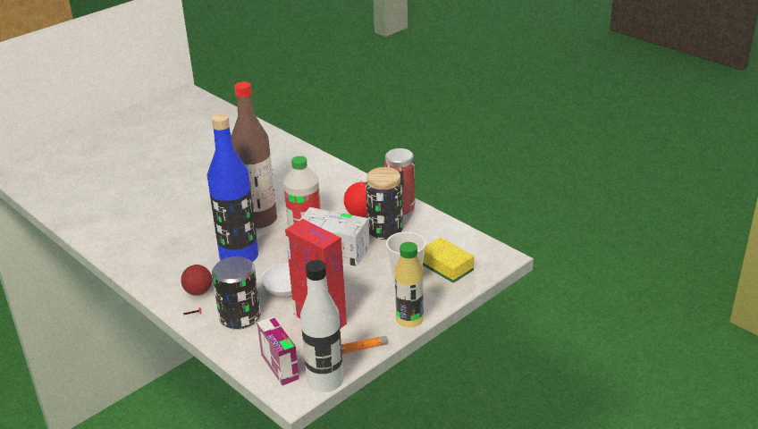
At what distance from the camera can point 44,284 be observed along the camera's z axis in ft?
7.953

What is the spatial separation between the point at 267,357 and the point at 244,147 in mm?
452

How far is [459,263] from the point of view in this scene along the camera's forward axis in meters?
1.738

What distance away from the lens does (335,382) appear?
1513 mm

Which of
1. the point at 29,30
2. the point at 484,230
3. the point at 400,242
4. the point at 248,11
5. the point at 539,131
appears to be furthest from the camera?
the point at 248,11

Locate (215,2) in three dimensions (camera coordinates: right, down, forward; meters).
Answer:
(-0.944, -1.229, 5.463)

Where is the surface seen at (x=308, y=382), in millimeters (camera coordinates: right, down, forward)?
(-113, 270, 1522)

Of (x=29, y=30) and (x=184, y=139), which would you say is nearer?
(x=184, y=139)

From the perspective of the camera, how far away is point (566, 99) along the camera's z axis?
4.291 meters

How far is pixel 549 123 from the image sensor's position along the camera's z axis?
4.103 meters

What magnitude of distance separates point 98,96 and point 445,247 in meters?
1.042

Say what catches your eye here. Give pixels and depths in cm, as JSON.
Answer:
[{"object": "bottle", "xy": [300, 190], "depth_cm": 183.5}]

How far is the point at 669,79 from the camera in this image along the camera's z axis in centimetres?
442.8

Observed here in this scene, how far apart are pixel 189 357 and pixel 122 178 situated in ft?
3.127

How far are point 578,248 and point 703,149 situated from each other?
924 mm

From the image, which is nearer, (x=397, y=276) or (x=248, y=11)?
(x=397, y=276)

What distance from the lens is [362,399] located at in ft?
8.965

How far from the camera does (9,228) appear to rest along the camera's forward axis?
7.517 feet
